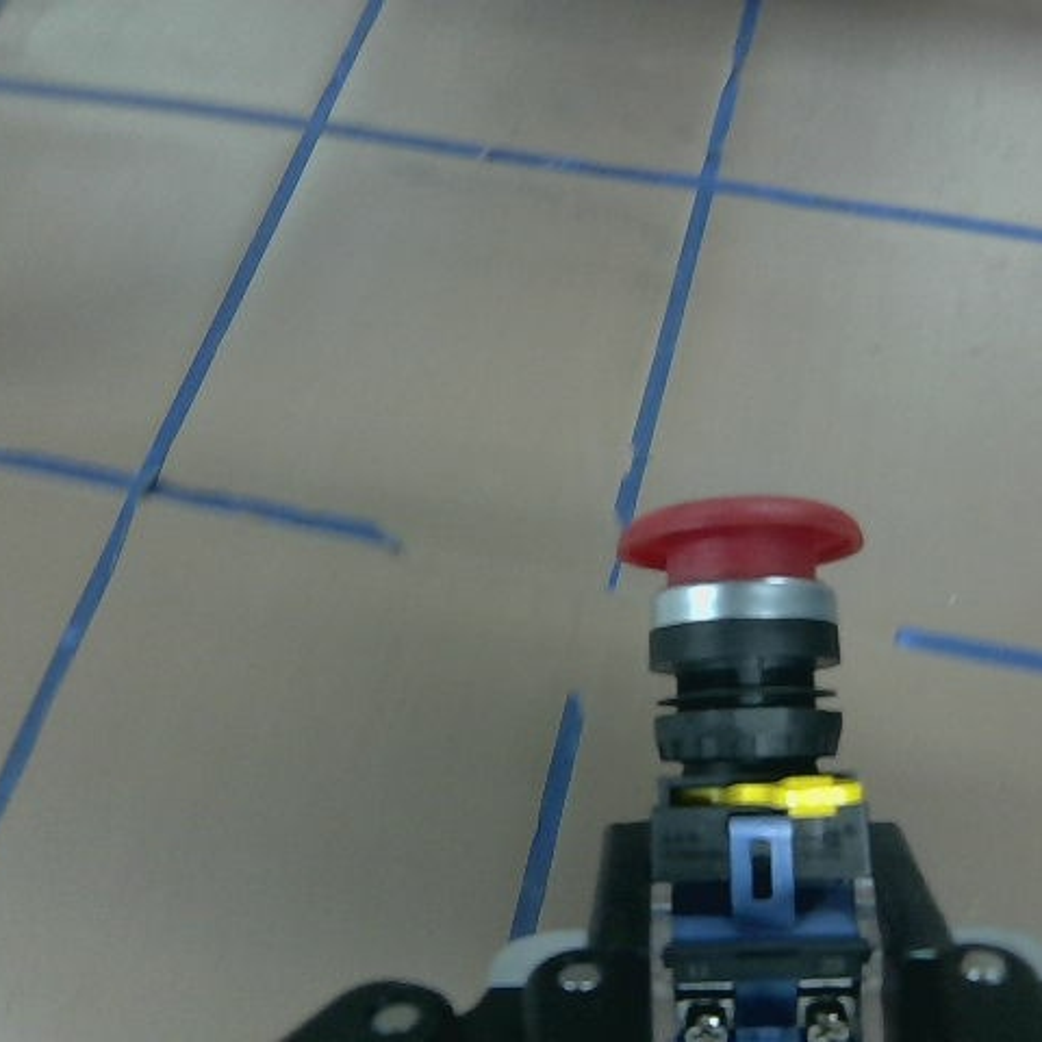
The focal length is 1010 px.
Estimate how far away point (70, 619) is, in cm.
47.4
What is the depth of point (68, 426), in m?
0.520
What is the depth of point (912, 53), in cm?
62.9
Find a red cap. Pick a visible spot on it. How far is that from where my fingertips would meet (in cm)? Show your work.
Where the fingertips would meet: pixel (750, 886), depth ≈ 16.0 cm
Red cap: pixel (736, 537), depth ≈ 14.6 cm
Forward = object depth - fingertip depth = 14.6 - 16.0 = -1.4 cm
Right of the fingertips ≈ -0.3 cm
Down from the fingertips ≈ -5.6 cm
Straight-line distance = sqrt(forward^2 + right^2 + down^2) = sqrt((-1.4)^2 + (-0.3)^2 + (-5.6)^2) = 5.8 cm
